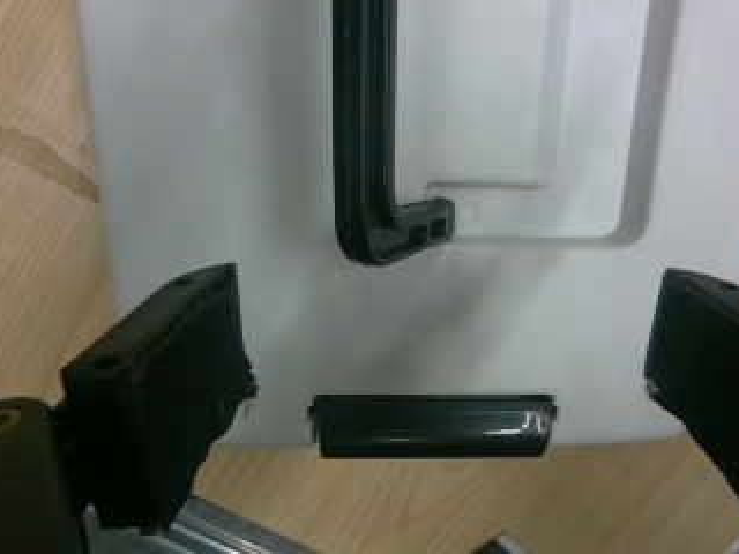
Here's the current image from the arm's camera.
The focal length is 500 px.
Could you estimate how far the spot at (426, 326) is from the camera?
0.139 m

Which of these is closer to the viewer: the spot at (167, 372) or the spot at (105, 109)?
the spot at (167, 372)

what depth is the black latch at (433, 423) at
0.143 m

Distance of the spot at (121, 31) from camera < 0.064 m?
no

